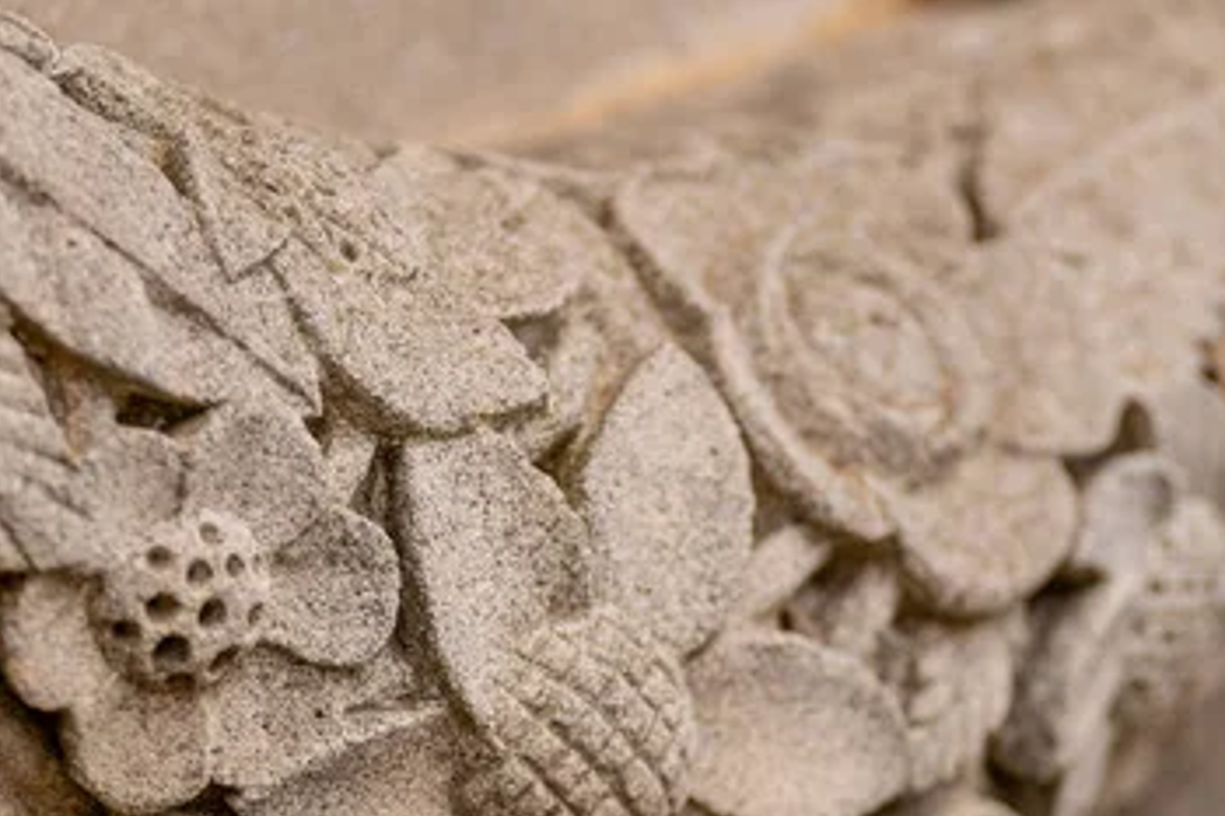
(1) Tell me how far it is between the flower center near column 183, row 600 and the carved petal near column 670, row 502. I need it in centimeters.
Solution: 12.8 cm.
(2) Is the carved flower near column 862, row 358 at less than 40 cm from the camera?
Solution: No.
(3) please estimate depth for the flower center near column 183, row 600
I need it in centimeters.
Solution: 75.2 cm.
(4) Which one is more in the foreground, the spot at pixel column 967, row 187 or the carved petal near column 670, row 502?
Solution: The carved petal near column 670, row 502.
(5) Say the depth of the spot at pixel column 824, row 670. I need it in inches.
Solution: 34.5 in.
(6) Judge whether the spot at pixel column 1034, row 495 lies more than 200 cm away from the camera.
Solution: No.
